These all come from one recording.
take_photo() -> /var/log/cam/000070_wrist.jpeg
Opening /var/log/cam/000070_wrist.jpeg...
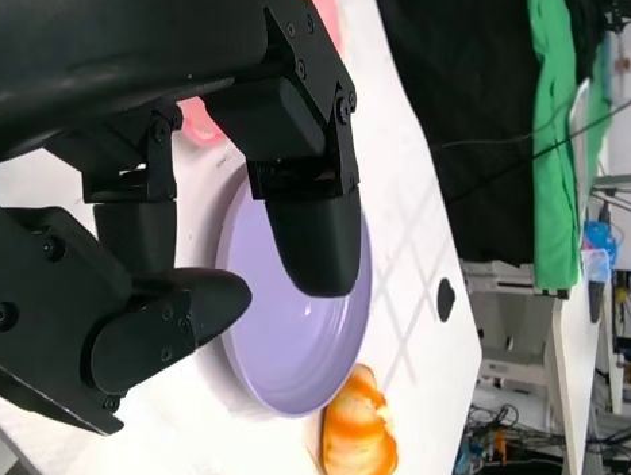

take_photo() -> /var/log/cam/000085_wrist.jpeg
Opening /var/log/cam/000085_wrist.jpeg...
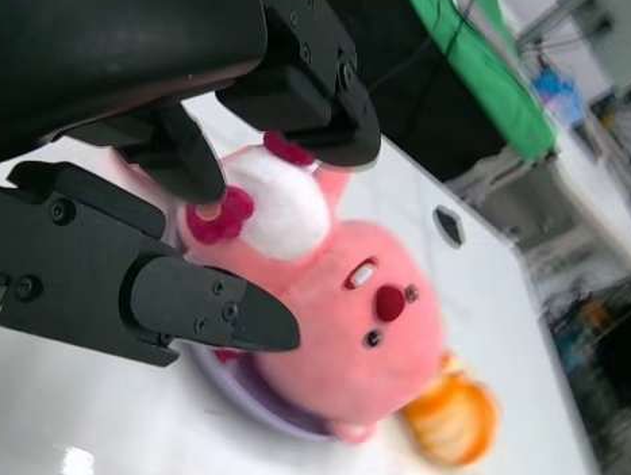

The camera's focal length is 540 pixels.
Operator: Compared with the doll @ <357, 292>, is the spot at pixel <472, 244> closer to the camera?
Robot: no
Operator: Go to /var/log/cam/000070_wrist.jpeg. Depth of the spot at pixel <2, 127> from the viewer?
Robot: I'd estimate 59 millimeters.
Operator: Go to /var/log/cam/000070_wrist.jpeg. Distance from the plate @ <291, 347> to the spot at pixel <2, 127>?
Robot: 382 millimeters
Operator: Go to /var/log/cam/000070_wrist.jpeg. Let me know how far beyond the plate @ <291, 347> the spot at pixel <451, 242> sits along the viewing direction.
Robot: Around 340 millimeters deeper.
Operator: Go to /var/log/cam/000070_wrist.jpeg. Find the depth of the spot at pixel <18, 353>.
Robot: Close to 77 millimeters.
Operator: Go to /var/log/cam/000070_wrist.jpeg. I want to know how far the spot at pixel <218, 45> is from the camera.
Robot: Around 82 millimeters.
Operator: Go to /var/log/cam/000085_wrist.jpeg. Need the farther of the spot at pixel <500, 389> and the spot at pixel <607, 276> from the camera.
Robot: The farther one is the spot at pixel <607, 276>.
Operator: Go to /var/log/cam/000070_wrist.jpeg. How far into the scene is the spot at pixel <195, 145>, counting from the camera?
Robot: The camera is 334 millimeters from the spot at pixel <195, 145>.
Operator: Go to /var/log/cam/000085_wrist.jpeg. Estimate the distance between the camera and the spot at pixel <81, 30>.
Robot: 60 millimeters or so.
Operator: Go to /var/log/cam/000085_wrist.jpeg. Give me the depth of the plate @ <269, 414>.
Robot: Roughly 306 millimeters from the viewpoint.
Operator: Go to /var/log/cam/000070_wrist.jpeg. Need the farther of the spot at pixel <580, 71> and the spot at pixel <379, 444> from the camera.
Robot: The spot at pixel <580, 71> sits farther back.
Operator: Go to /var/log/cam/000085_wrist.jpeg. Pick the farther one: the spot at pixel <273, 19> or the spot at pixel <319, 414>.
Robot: Probably the spot at pixel <319, 414>.
